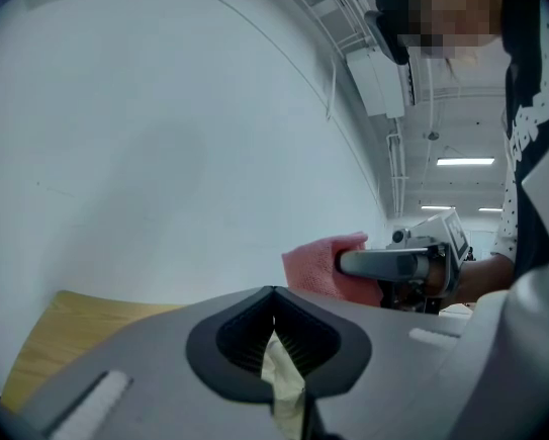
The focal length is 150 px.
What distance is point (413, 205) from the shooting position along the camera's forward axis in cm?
350.8

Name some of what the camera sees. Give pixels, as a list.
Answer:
- pink cloth [323, 263]
- umbrella fabric [281, 383]

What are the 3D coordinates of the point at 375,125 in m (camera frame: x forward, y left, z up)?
(1.971, -1.672, 1.521)

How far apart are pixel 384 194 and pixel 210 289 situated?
14.222 ft

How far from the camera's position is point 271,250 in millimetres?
701

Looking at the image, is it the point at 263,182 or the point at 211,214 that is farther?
the point at 263,182

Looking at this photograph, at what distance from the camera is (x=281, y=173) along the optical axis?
0.716m

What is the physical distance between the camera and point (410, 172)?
248.8 centimetres

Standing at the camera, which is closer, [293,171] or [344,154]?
[293,171]

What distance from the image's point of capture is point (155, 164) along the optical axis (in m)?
0.349

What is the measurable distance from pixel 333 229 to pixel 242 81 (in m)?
1.130

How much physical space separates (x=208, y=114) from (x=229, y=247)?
1.592ft

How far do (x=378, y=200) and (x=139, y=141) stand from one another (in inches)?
144.26

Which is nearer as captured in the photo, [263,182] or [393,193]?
[263,182]

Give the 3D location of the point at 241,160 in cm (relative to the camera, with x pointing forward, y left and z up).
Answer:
(55.2, 12.9, 23.0)

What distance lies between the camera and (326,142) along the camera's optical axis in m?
1.035

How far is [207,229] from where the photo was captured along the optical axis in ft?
1.588

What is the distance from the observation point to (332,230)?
117.0cm
